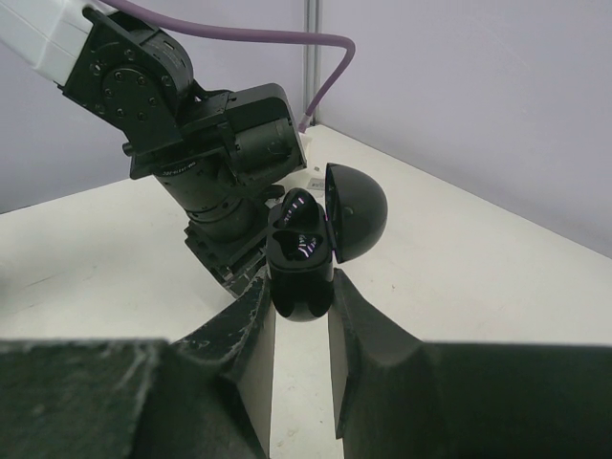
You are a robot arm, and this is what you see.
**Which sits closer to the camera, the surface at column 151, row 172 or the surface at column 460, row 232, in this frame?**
the surface at column 151, row 172

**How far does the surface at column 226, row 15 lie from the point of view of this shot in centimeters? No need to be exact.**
73 centimeters

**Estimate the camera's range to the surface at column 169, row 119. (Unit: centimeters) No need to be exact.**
24 centimeters

